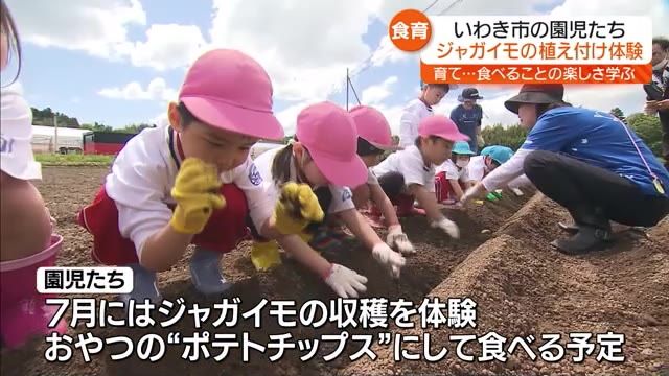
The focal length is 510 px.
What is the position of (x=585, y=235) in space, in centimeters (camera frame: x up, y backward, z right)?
(-25, -269, 133)

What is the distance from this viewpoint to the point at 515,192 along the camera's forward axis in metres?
5.88

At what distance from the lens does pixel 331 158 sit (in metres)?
1.80

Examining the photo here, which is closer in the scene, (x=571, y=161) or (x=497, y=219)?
(x=571, y=161)

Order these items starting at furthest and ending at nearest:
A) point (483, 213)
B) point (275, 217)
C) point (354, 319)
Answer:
point (483, 213), point (354, 319), point (275, 217)

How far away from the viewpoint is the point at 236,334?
1.58 meters

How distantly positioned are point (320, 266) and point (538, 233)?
1.95m

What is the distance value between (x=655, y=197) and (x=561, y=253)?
1.71 ft

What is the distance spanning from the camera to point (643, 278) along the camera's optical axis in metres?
2.21

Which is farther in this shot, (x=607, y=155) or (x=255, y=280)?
(x=607, y=155)

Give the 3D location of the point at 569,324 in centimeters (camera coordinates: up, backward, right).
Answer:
(-49, -183, 84)

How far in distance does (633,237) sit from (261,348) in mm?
2184

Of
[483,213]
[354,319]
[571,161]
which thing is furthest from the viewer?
[483,213]

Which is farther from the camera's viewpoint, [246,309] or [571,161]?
[571,161]

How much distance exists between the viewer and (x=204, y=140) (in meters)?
1.28

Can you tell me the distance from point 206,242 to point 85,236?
1183 mm

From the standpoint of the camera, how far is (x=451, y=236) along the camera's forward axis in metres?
3.05

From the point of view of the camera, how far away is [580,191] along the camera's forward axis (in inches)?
105

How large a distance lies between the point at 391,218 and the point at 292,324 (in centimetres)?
91

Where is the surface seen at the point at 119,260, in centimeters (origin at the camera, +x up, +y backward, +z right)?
(-23, -158, -67)

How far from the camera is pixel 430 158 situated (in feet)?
10.0

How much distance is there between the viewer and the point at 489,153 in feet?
17.8

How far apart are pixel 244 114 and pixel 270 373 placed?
2.47ft
